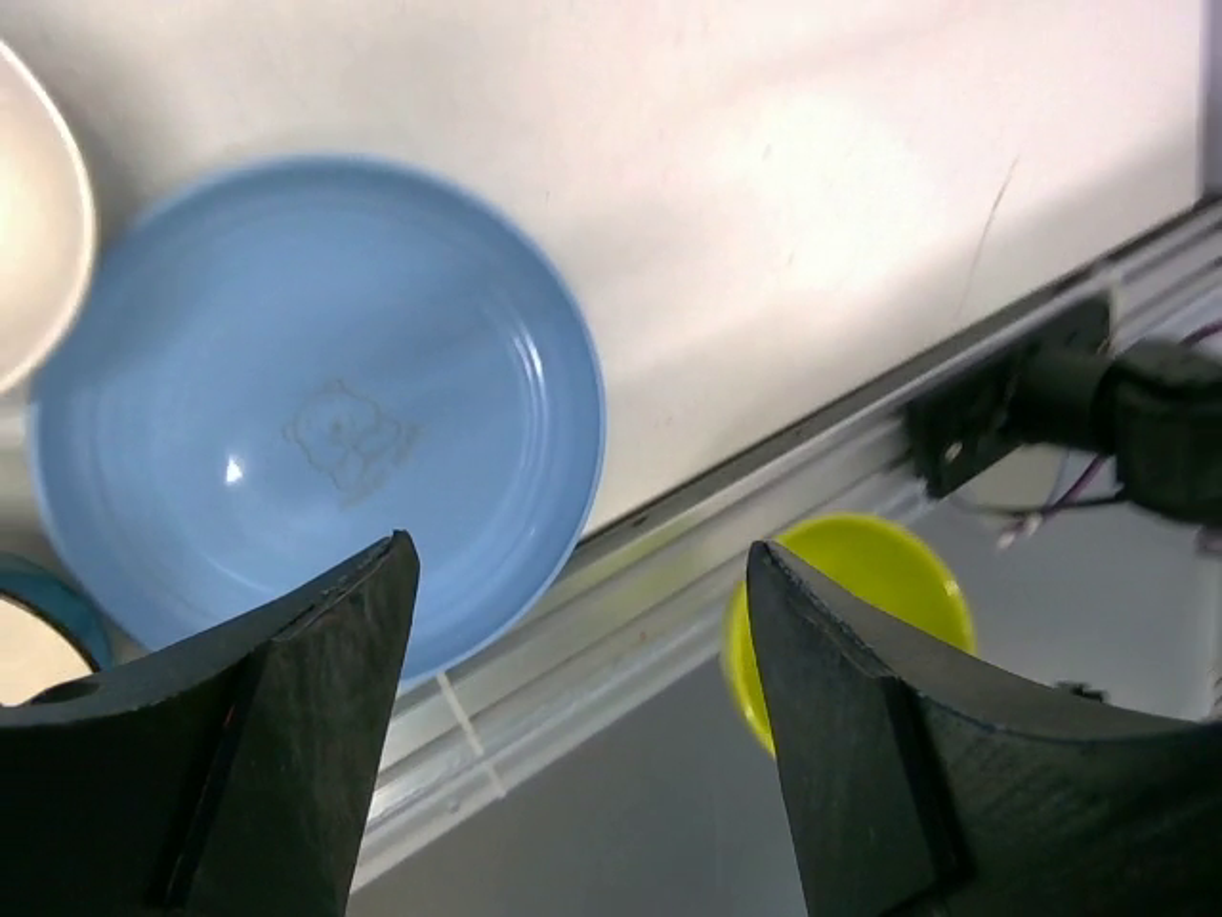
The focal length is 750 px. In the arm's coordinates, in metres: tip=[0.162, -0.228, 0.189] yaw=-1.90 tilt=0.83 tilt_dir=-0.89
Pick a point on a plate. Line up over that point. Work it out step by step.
Plate: at (319, 358)
Going straight down, the gripper lands at: (373, 429)
Gap right in the picture ≈ -0.019 m
Gap up in the picture ≈ 0.028 m
Picture right, in the arm's axes = (cos(yaw), sin(yaw)) = (cos(-1.90), sin(-1.90)) = (-0.323, -0.946)
Picture up, in the arm's axes = (-sin(yaw), cos(yaw)) = (0.946, -0.323)
Move = gap right · picture right + gap up · picture up = -0.019 · (-0.323, -0.946) + 0.028 · (0.946, -0.323) = (0.033, 0.009) m
Target = tip + move = (0.162, -0.228) + (0.033, 0.009) = (0.195, -0.219) m
Distance to move = √(0.033² + 0.009²) = 0.034 m
Already lined up (within 0.02 m)? 0.034 ≥ 0.02, so no
